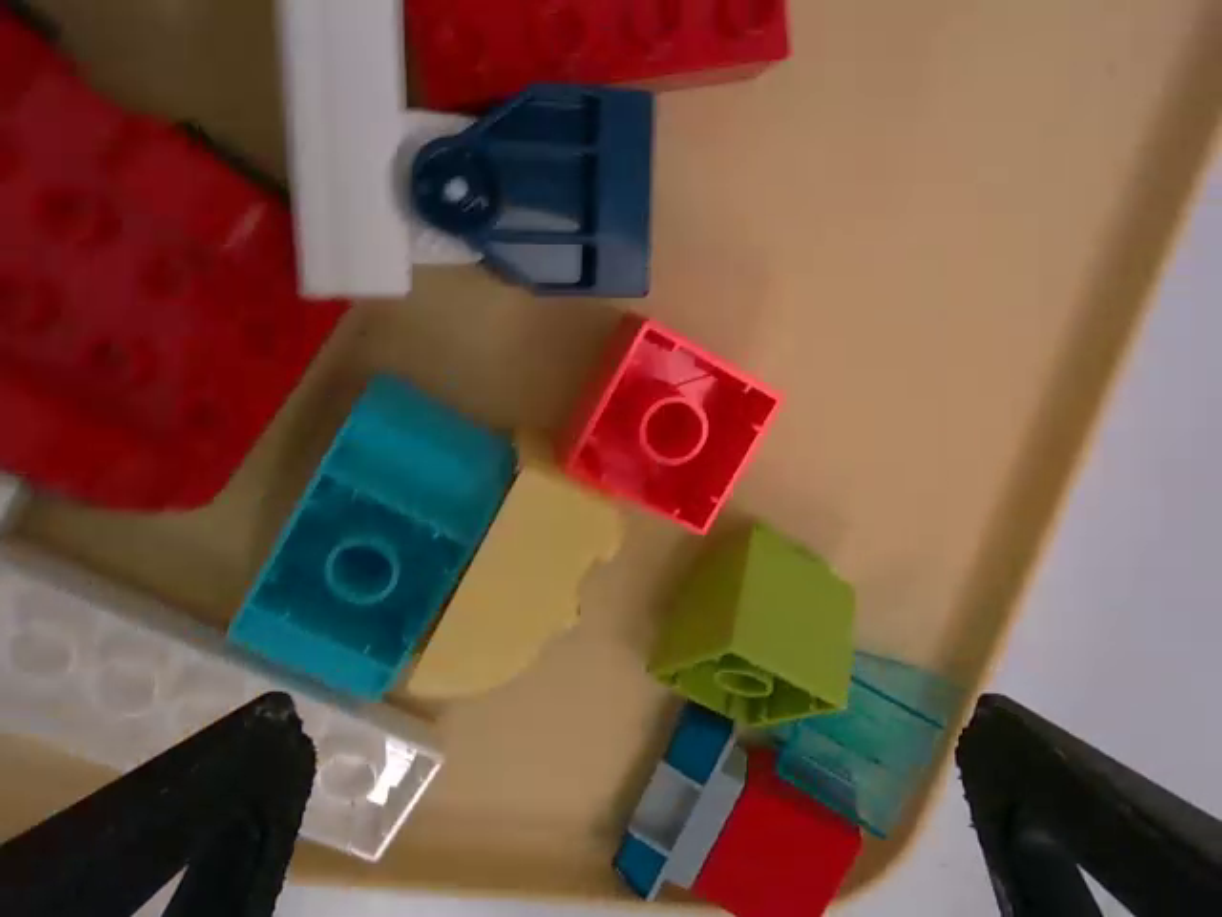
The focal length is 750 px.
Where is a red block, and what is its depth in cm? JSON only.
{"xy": [673, 426], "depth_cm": 15.2}
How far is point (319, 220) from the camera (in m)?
0.110
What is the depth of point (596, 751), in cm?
18.9
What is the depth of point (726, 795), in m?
0.177
